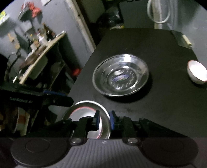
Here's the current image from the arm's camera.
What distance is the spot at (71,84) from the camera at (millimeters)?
I'd estimate 1301 mm.

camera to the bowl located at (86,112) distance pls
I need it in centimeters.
I'd estimate 17.5 cm.

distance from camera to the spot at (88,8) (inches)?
52.2 in or so.

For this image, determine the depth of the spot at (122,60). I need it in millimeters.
307 mm or so.

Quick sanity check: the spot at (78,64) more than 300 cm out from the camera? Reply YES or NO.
NO

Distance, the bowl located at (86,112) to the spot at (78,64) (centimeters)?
I'd say 125.7 cm.

